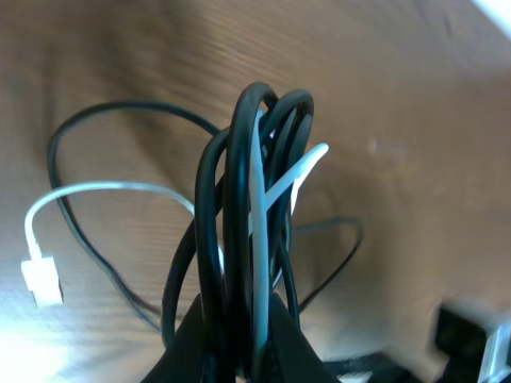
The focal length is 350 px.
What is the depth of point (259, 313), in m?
0.07
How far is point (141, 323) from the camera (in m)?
0.28
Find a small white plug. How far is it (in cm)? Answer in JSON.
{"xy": [39, 271], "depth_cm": 24.4}
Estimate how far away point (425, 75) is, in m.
0.50
